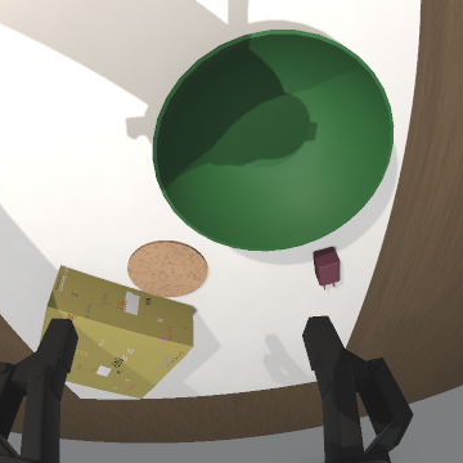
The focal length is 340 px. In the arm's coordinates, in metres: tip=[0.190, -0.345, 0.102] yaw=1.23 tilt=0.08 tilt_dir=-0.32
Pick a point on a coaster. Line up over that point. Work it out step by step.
Coaster: at (167, 269)
Spot straight below the gripper: (188, 132)
Gap right in the image ≈ -0.025 m
Gap up in the image ≈ -0.180 m
Image right, in the arm's axes = (cos(yaw), sin(yaw)) = (cos(1.23), sin(1.23)) = (0.334, 0.942)
Image up, in the arm's axes = (-sin(yaw), cos(yaw)) = (-0.942, 0.334)
Move = gap right × image right + gap up × image up = -0.025 × (0.334, 0.942) + (-0.180) × (-0.942, 0.334) = (0.161, -0.084) m
Target = tip + move = (0.190, -0.345) + (0.161, -0.084) = (0.351, -0.429) m
Length of the move = √(0.161² + (-0.084)²) = 0.182 m
Lined up to begin with (within 0.02 m)? 0.182 ≥ 0.02, so no
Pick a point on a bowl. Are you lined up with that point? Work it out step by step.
Bowl: at (273, 140)
Spot straight below the gripper: (188, 132)
Gap right in the image ≈ 0.077 m
Gap up in the image ≈ -0.013 m
Image right, in the arm's axes = (cos(yaw), sin(yaw)) = (cos(1.23), sin(1.23)) = (0.334, 0.942)
Image up, in the arm's axes = (-sin(yaw), cos(yaw)) = (-0.942, 0.334)
Move = gap right × image right + gap up × image up = 0.077 × (0.334, 0.942) + (-0.013) × (-0.942, 0.334) = (0.038, 0.068) m
Target = tip + move = (0.190, -0.345) + (0.038, 0.068) = (0.228, -0.277) m
Length of the move = √(0.038² + 0.068²) = 0.078 m
Lined up (within 0.02 m)? 0.078 ≥ 0.02, so no
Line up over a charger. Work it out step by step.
Charger: at (327, 266)
Spot straight below the gripper: (188, 132)
Gap right in the image ≈ 0.160 m
Gap up in the image ≈ -0.155 m
Image right, in the arm's axes = (cos(yaw), sin(yaw)) = (cos(1.23), sin(1.23)) = (0.334, 0.942)
Image up, in the arm's axes = (-sin(yaw), cos(yaw)) = (-0.942, 0.334)
Move = gap right × image right + gap up × image up = 0.160 × (0.334, 0.942) + (-0.155) × (-0.942, 0.334) = (0.199, 0.099) m
Target = tip + move = (0.190, -0.345) + (0.199, 0.099) = (0.389, -0.246) m
Length of the move = √(0.199² + 0.099²) = 0.222 m
Lined up to begin with (within 0.02 m)? 0.222 ≥ 0.02, so no
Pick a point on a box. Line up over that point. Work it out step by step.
Box: at (120, 332)
Spot straight below the gripper: (188, 132)
Gap right in the image ≈ -0.082 m
Gap up in the image ≈ -0.224 m
Image right, in the arm's axes = (cos(yaw), sin(yaw)) = (cos(1.23), sin(1.23)) = (0.334, 0.942)
Image up, in the arm's axes = (-sin(yaw), cos(yaw)) = (-0.942, 0.334)
Move = gap right × image right + gap up × image up = -0.082 × (0.334, 0.942) + (-0.224) × (-0.942, 0.334) = (0.184, -0.152) m
Target = tip + move = (0.190, -0.345) + (0.184, -0.152) = (0.374, -0.497) m
Length of the move = √(0.184² + (-0.152)²) = 0.239 m
Lined up to begin with (within 0.02 m)? 0.239 ≥ 0.02, so no
